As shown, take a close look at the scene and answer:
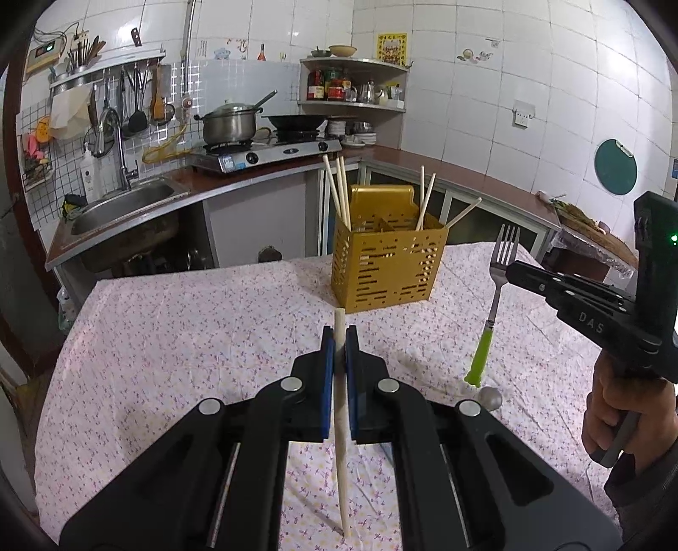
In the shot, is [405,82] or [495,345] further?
[405,82]

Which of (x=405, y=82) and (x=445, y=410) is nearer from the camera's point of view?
(x=445, y=410)

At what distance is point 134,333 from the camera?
11.42 inches

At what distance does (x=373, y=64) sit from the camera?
130.7 cm

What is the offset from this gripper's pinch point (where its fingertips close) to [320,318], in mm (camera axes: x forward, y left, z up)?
(232, 26, -31)

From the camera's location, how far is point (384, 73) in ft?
4.78

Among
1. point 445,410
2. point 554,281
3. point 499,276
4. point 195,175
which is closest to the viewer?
point 445,410

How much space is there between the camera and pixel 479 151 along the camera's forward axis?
1391 millimetres

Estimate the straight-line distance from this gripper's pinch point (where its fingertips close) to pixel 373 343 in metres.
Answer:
0.22

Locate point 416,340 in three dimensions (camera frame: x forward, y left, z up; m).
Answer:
(0.342, -0.108, -0.097)

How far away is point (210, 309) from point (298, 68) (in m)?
1.73

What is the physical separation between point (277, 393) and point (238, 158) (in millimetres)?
1015

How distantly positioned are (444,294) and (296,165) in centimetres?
90.0

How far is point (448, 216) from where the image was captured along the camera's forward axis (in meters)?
1.18

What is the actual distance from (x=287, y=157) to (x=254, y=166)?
0.17 m

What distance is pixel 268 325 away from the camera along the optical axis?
13.39 inches

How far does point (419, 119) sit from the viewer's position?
1548 millimetres

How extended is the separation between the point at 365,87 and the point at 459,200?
100.9 centimetres

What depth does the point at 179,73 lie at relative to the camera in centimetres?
82.1

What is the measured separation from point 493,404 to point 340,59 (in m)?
1.81

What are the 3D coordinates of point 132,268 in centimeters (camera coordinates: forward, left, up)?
(72.0, 73.6, 0.8)

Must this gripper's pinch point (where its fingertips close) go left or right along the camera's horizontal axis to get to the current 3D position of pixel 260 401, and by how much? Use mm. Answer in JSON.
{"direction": "left", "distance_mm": 22}

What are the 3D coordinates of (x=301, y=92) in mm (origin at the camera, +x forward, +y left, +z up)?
(1485, 256, 1224)

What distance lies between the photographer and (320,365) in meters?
0.09

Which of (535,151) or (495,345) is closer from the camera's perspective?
(495,345)

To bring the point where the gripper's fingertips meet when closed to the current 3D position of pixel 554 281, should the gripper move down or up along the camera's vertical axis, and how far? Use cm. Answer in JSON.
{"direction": "up", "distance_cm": 2.7}

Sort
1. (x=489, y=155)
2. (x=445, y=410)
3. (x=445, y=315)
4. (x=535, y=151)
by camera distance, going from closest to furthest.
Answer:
(x=445, y=410) → (x=445, y=315) → (x=535, y=151) → (x=489, y=155)
